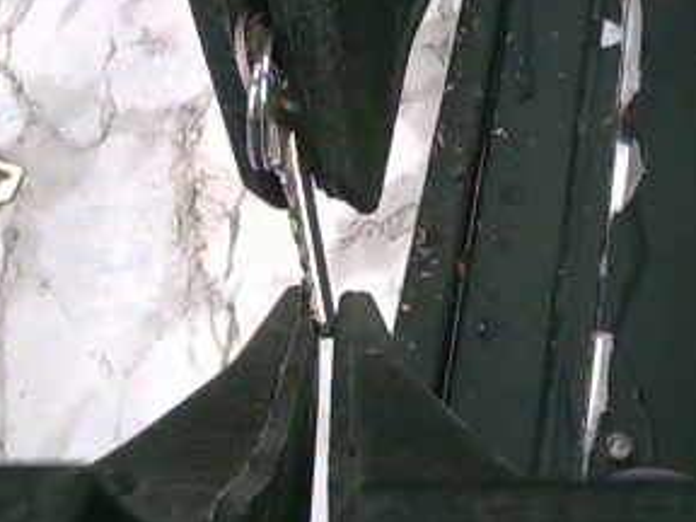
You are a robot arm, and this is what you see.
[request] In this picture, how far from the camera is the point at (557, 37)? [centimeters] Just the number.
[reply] 46.6
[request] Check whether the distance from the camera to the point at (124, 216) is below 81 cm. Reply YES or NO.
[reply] YES
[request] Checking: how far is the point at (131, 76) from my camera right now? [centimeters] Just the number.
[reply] 44.1
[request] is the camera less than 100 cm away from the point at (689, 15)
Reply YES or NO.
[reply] YES
